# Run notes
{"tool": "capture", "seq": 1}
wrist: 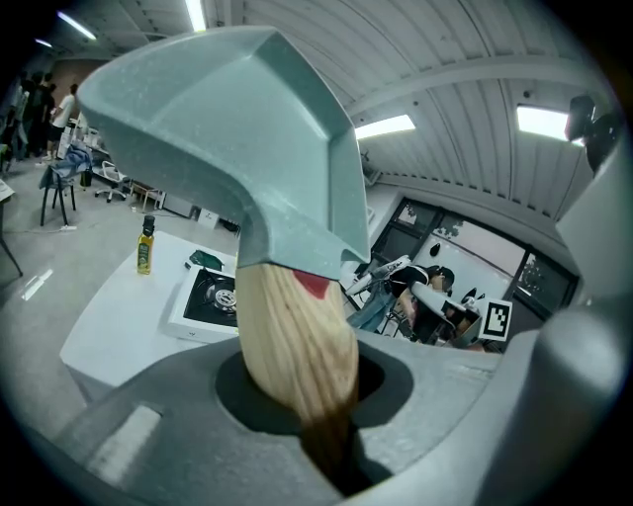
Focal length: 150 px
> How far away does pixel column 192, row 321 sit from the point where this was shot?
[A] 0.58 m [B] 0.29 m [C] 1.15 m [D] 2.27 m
[B] 0.29 m
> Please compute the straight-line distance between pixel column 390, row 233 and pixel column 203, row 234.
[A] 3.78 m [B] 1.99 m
[A] 3.78 m
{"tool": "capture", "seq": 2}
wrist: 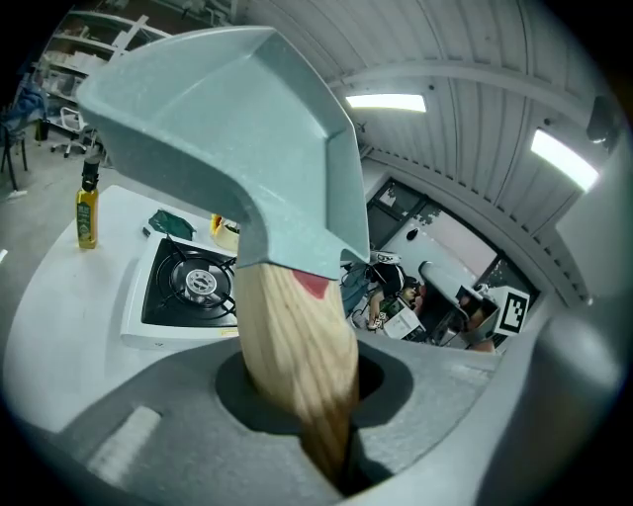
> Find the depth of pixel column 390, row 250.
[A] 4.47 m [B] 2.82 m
[B] 2.82 m
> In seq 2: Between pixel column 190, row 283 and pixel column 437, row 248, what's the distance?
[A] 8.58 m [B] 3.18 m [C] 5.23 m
[B] 3.18 m
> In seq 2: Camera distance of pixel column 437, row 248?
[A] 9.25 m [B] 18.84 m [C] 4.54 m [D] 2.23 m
[D] 2.23 m
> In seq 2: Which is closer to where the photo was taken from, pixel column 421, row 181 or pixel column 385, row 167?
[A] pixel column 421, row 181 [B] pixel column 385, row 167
[A] pixel column 421, row 181
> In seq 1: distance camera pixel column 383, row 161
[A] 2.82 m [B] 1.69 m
[A] 2.82 m
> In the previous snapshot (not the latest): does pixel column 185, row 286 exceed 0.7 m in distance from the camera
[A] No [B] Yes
[A] No
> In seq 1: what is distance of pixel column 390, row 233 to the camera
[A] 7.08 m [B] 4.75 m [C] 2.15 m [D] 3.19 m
[D] 3.19 m
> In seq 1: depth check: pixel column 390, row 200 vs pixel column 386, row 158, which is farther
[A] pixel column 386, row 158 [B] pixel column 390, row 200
[B] pixel column 390, row 200
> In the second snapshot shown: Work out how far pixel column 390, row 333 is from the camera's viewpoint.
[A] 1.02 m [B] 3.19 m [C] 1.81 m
[C] 1.81 m
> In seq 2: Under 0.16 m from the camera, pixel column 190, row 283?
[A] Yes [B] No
[B] No
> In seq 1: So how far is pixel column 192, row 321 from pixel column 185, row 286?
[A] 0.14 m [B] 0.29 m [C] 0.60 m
[A] 0.14 m
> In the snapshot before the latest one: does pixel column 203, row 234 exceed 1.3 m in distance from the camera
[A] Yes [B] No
[A] Yes
